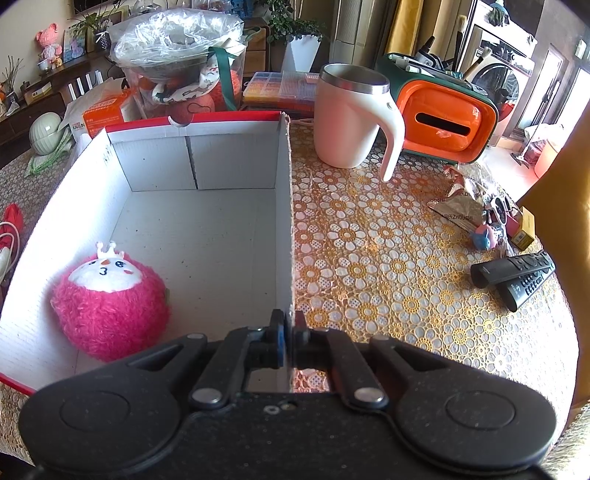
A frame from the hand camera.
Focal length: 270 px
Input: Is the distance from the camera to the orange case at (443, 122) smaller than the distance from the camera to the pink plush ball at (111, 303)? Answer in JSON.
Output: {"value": false}
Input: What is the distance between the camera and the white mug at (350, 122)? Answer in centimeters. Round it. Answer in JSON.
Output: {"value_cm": 29}
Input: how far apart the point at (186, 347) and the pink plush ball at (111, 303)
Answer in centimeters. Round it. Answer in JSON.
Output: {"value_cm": 12}
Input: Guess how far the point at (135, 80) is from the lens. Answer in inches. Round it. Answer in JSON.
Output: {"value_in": 12}
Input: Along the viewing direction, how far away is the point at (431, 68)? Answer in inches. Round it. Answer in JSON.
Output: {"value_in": 12}
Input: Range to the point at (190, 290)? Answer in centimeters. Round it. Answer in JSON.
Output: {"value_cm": 25}
